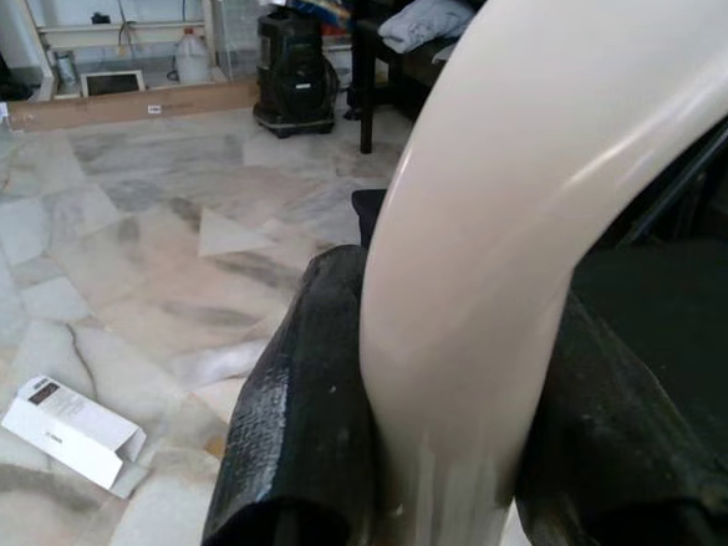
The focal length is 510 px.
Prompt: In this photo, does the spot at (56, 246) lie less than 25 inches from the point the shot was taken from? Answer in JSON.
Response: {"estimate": false}

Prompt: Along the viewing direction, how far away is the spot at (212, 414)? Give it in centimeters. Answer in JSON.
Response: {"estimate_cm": 90.0}

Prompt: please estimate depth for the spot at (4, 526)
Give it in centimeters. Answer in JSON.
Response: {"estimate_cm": 74.2}

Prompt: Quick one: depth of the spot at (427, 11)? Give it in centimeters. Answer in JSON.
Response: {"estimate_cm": 129.3}

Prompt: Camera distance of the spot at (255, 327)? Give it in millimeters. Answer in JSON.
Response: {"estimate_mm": 1075}

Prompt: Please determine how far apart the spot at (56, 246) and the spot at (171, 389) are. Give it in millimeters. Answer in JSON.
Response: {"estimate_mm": 613}

